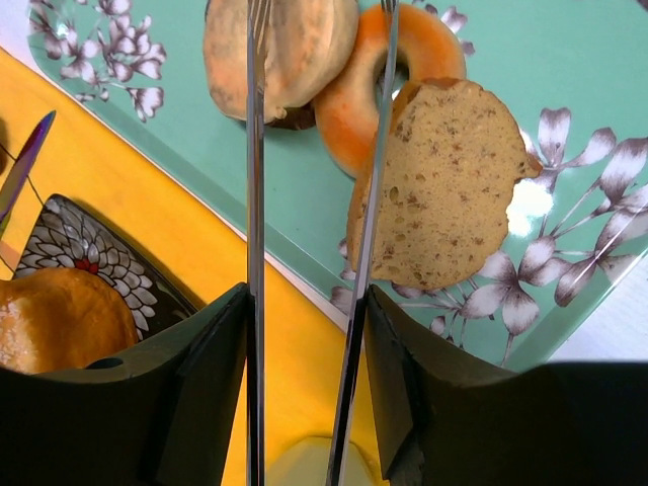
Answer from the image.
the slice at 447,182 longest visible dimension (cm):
10.6
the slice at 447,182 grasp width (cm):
6.8
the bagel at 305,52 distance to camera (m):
0.196
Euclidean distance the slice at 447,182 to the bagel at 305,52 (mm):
96
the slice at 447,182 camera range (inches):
7.7
